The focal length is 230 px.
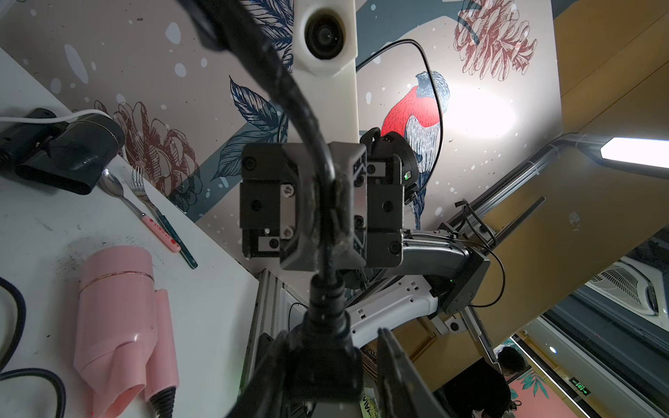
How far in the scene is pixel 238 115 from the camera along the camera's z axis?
52.7 centimetres

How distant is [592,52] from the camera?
592 mm

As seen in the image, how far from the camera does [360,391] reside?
76 millimetres

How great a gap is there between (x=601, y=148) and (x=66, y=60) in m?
1.21

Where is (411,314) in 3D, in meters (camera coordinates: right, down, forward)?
(0.130, 0.171, 0.388)

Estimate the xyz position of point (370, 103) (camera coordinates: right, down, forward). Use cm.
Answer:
(8.7, -22.0, 55.2)

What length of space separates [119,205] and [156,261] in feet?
0.36

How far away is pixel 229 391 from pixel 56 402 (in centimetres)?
20.1

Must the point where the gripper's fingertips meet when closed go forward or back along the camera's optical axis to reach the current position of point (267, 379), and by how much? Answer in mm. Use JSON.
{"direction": "back", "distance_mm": 28}

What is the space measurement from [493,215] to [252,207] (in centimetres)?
78.1

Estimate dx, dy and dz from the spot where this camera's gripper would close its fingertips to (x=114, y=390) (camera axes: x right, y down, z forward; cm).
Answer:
(-19.7, 10.7, 11.6)

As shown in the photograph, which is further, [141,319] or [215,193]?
[215,193]

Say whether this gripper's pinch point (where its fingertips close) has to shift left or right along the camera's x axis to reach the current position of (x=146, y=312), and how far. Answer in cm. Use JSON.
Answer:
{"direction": "left", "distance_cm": 20.7}

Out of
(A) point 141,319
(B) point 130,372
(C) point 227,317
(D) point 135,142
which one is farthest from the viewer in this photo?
(D) point 135,142

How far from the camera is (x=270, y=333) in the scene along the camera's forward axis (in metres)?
0.52

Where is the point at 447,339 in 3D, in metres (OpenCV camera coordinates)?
(0.393, 0.434, 0.807)

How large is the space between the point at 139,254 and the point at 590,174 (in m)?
1.06

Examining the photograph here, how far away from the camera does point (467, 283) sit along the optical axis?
366 millimetres

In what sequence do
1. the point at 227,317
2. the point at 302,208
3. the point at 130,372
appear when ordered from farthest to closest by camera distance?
1. the point at 227,317
2. the point at 130,372
3. the point at 302,208

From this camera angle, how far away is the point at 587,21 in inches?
22.45

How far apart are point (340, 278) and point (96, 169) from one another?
443 mm

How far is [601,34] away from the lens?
58.0cm

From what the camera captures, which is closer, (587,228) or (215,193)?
(215,193)

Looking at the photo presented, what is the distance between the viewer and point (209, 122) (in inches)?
20.77

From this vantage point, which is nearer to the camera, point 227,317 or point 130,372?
point 130,372

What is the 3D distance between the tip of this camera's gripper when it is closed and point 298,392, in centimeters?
2.3

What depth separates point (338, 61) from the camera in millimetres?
135
